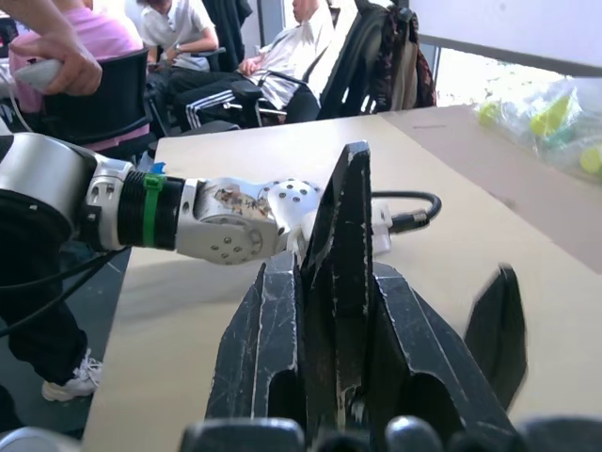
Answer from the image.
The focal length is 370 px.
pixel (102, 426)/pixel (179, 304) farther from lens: pixel (179, 304)
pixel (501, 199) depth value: 0.40 metres
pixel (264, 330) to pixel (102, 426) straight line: 0.21 metres
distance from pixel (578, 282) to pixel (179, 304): 0.31 metres
